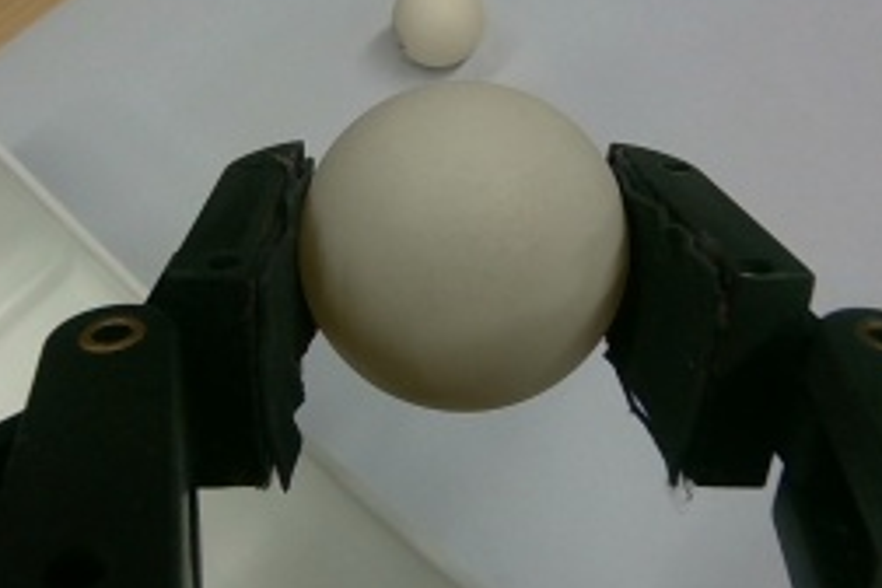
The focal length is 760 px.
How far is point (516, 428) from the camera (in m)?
0.26
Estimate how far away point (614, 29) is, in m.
0.34
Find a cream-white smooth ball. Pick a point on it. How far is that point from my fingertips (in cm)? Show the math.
Where the fingertips would meet: pixel (449, 233), depth ≈ 11.4 cm
Cream-white smooth ball: pixel (463, 225), depth ≈ 8.5 cm
Forward = object depth − fingertip depth = 8.5 − 11.4 = -2.9 cm
Right of the fingertips ≈ -0.1 cm
Down from the fingertips ≈ -0.3 cm
Total distance = √(forward² + right² + down²) = √((-2.9)² + (-0.1)² + (-0.3)²) = 2.9 cm
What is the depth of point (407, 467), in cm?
25.3
